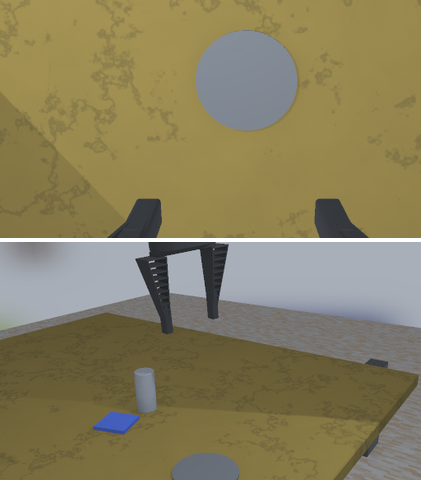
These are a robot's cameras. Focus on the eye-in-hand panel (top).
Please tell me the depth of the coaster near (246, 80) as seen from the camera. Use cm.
roughly 38.2 centimeters

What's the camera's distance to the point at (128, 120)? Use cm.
roughly 41.7 centimeters

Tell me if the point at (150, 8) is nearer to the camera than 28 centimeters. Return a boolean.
false

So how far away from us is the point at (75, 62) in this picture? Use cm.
roughly 40.6 centimeters

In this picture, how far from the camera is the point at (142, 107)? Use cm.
roughly 41.0 centimeters

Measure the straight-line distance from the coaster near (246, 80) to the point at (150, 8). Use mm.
roughly 117 millimeters

